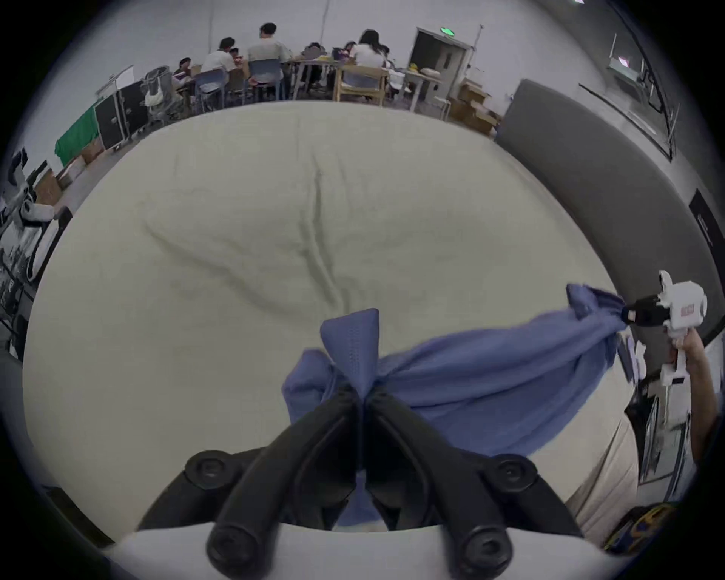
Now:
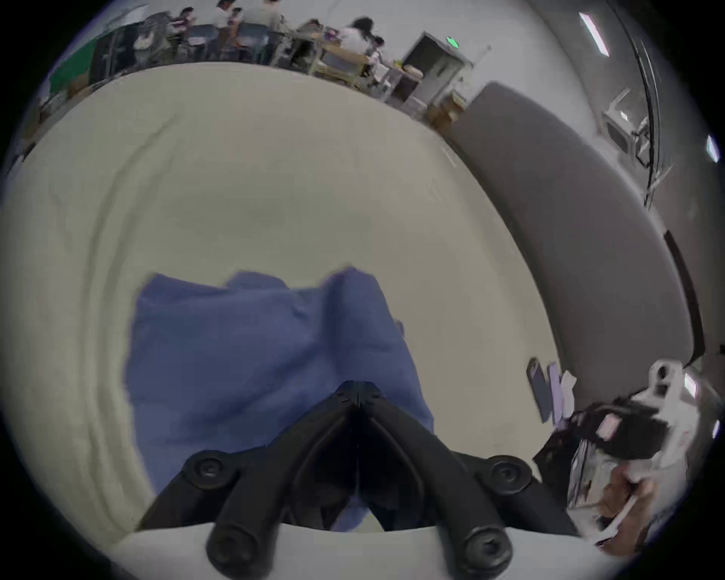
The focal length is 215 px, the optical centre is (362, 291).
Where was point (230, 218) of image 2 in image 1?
[468, 278]
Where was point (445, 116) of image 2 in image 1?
[468, 108]
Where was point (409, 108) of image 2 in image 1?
[436, 111]
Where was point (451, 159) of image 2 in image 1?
[518, 169]
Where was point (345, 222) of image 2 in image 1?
[516, 266]
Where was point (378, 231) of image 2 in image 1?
[531, 267]
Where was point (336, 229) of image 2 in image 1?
[516, 273]
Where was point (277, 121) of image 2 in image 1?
[416, 173]
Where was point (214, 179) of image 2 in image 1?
[433, 244]
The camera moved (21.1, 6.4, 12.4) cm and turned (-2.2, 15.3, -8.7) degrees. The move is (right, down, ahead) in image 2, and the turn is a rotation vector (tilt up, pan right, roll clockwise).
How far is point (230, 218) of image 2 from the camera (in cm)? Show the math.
Match in image 1: (468, 278)
Lens distortion: too large to triangulate
Depth ≈ 18.9 cm
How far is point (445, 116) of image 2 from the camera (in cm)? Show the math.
Match in image 1: (468, 108)
Lens distortion: too large to triangulate
Depth ≈ 382.2 cm
